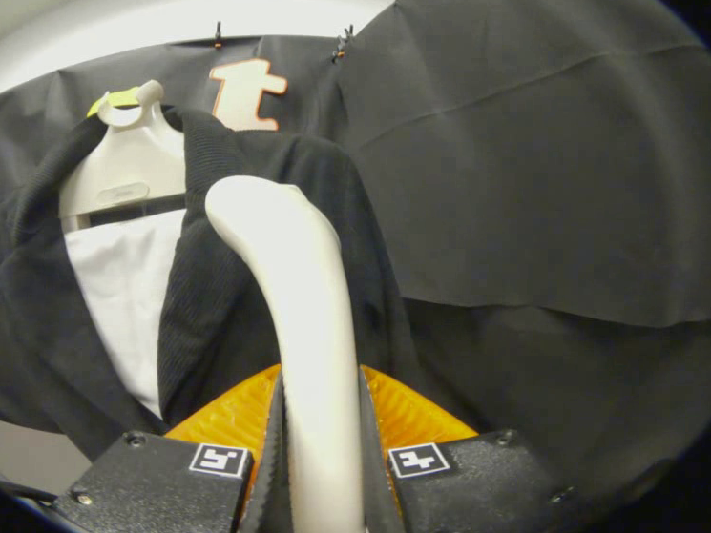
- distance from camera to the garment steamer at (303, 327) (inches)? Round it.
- About 5 inches from the camera.
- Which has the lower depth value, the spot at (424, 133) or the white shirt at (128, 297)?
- The white shirt at (128, 297), it seems.
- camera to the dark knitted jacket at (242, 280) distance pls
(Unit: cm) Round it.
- I'd estimate 21 centimetres.
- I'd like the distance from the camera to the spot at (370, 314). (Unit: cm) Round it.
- 25 centimetres from the camera.
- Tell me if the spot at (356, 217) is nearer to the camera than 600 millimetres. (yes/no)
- yes
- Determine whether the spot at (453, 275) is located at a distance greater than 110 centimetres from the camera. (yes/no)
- no
